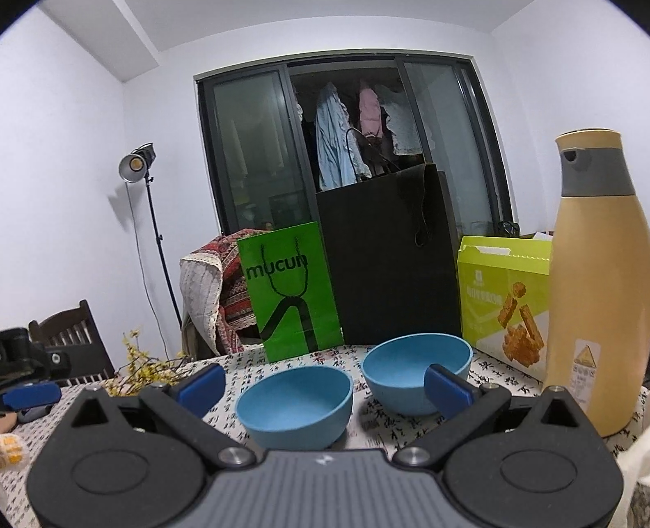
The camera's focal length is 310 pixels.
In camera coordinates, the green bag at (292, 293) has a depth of 0.6 metres.
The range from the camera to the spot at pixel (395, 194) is 0.5 metres.
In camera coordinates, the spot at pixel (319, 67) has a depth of 2.2 metres.
